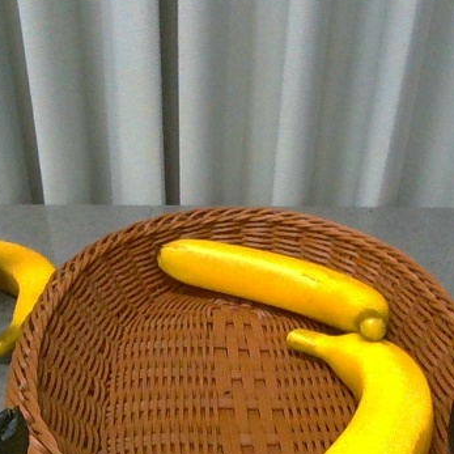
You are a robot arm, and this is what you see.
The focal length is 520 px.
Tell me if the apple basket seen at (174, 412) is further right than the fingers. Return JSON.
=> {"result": false}
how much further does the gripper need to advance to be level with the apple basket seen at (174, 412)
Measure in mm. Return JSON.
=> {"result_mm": 162}
